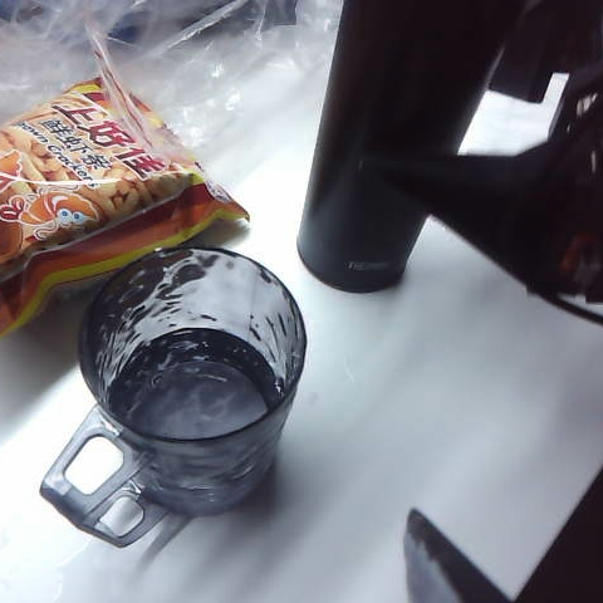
A puck slides from the cup @ column 192, row 378 horizontally toward the right border of the image. Will it go over the image's central vertical line?
yes

To spot the snack bag @ column 37, row 214 near the beginning of an edge-to-edge sweep of the photo, should the sweep begin at the left or right edge?
left

If the camera rolled a full turn around its lens axis, which side of the image would the cup @ column 192, row 378 be on, left or right?
left

If you swept your gaze across the photo from one side edge to the other, which edge, left or right, should you start from to reach the snack bag @ column 37, row 214 as early as possible?
left

